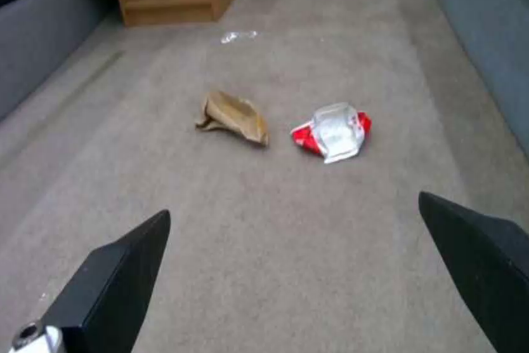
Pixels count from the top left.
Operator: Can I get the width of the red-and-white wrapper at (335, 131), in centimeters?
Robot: approximately 10.3 centimeters
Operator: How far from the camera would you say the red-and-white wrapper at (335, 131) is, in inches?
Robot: approximately 23.9 inches
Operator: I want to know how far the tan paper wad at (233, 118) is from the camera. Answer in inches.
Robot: approximately 25.8 inches
